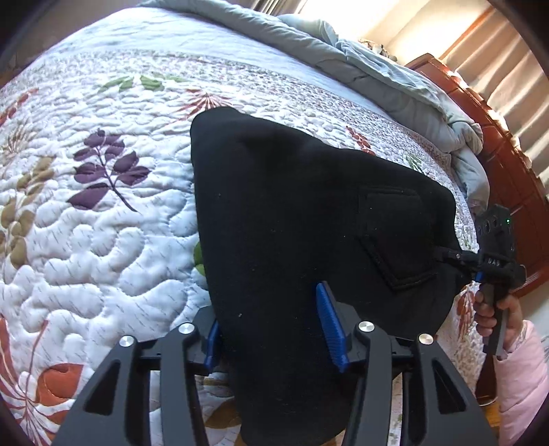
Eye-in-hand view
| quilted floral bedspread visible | YES |
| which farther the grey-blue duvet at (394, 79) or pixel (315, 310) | grey-blue duvet at (394, 79) |
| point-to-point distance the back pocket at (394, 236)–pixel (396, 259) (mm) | 18 |
